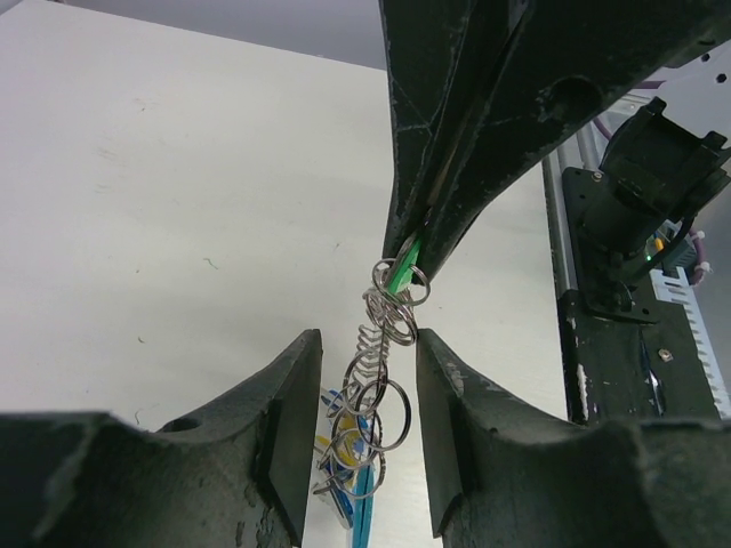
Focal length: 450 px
| farther from lens, the spot at pixel (540, 32) or the spot at pixel (170, 145) | The spot at pixel (170, 145). |
| depth reading for the spot at pixel (48, 150) | 42.9 centimetres. |
| the spot at pixel (170, 145) to the spot at pixel (215, 86) straight line | 11.6 centimetres. |
